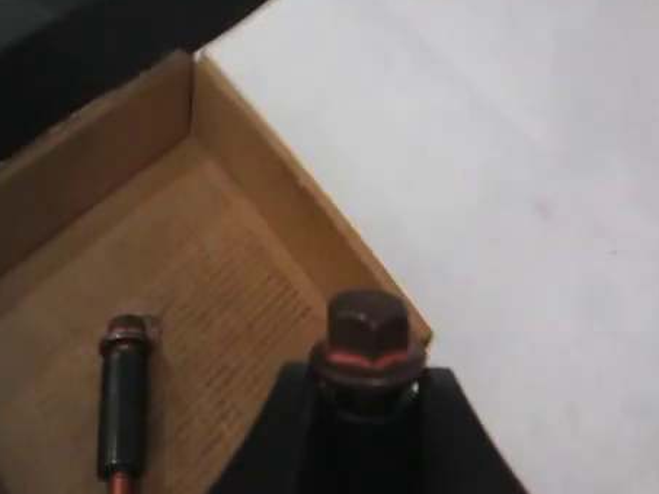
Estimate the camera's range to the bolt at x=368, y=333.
Approx. 9.7 cm

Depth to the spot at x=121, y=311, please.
Approx. 25.4 cm

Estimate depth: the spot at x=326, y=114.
Approx. 30.9 cm

